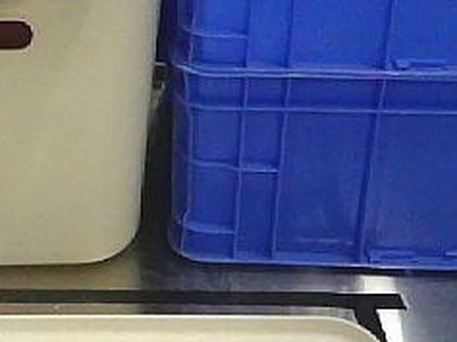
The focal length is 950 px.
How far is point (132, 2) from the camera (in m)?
0.630
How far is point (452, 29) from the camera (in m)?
0.640
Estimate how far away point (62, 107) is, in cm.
65.3
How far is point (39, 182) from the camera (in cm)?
67.9
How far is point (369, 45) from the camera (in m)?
0.642
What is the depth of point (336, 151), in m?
0.678
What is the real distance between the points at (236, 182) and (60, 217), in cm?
13.1
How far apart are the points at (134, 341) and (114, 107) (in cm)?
16.0
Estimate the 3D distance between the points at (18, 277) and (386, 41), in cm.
31.8
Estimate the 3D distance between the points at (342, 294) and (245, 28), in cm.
21.9
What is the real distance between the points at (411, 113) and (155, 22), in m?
0.191
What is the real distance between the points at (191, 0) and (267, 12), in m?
0.054
